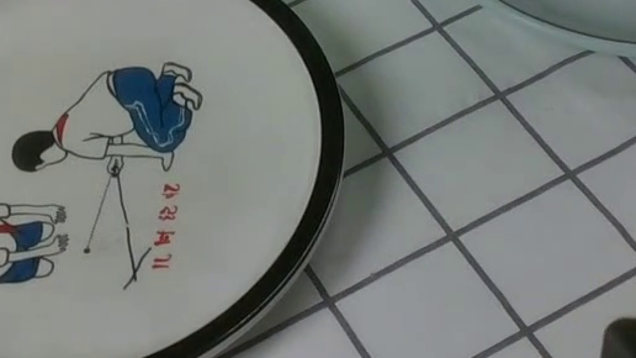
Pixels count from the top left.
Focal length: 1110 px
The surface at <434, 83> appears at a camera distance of 0.407m.
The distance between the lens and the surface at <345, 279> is 0.364m.
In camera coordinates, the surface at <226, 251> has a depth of 0.363m.
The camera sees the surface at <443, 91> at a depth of 0.405m.
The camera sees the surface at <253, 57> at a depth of 0.397m.
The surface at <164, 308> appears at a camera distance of 0.353m.
